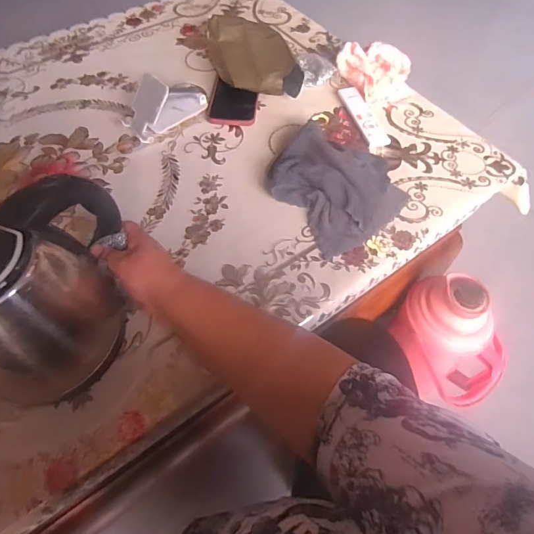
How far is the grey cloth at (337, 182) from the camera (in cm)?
57.2
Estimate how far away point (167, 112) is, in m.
0.618
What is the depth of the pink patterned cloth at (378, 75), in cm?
71.4
